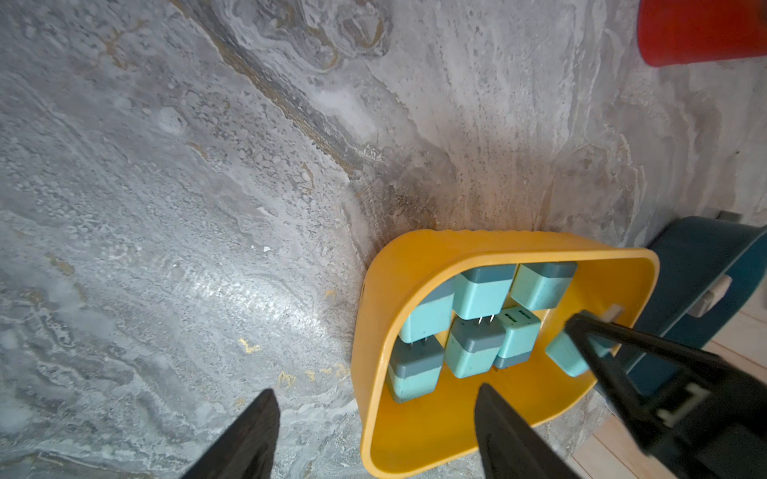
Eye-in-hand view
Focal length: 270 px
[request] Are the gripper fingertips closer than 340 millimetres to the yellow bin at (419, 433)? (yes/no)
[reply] Yes
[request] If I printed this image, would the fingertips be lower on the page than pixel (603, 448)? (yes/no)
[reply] No
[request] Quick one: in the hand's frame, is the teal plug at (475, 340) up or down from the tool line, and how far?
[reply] Down: 75 millimetres
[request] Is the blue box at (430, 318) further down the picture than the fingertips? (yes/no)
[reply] No
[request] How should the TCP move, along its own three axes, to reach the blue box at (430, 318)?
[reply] Right: 37 millimetres, down: 38 millimetres, forward: 82 millimetres
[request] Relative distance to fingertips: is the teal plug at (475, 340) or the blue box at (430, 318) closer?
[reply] The blue box
